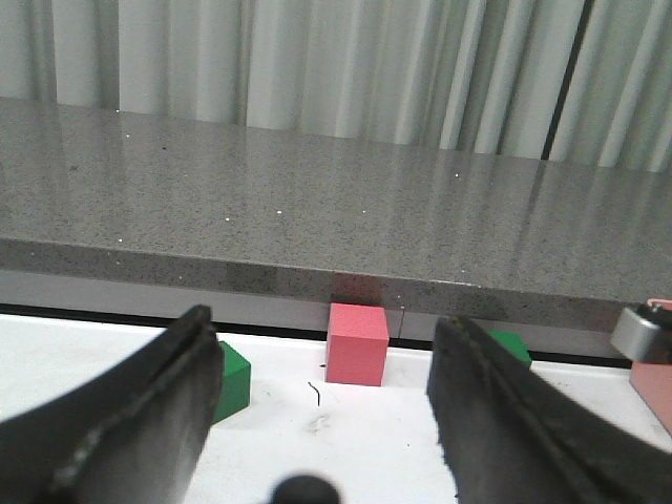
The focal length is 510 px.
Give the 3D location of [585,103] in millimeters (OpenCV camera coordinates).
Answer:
(547, -276, 1143)

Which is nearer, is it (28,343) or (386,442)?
(386,442)

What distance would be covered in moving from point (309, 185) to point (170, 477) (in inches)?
29.32

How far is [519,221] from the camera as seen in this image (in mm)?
785

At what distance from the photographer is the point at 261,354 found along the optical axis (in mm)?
571

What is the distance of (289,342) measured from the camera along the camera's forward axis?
597 mm

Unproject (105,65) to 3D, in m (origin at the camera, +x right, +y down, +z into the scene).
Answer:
(-0.503, -0.355, 1.130)

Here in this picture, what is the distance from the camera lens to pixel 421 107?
114.9 cm

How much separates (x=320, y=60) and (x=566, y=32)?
512mm

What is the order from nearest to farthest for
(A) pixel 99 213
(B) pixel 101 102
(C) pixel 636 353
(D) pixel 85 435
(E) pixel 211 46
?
(D) pixel 85 435
(C) pixel 636 353
(A) pixel 99 213
(E) pixel 211 46
(B) pixel 101 102

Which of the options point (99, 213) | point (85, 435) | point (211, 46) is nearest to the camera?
point (85, 435)

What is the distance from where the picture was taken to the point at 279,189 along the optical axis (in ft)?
2.589

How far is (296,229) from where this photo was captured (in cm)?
66.2

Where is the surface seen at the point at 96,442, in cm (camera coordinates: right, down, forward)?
(-3.0, 2.7, 6.5)

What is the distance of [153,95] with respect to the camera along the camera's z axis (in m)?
1.125

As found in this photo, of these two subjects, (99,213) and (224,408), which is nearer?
(224,408)

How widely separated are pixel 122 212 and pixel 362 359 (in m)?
0.354

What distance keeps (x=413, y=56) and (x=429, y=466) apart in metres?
0.849

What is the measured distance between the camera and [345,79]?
109.7 cm

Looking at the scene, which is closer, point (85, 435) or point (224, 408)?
point (85, 435)

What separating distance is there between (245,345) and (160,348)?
50.9 cm

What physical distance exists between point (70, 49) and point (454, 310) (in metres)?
0.969

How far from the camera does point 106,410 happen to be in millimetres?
71
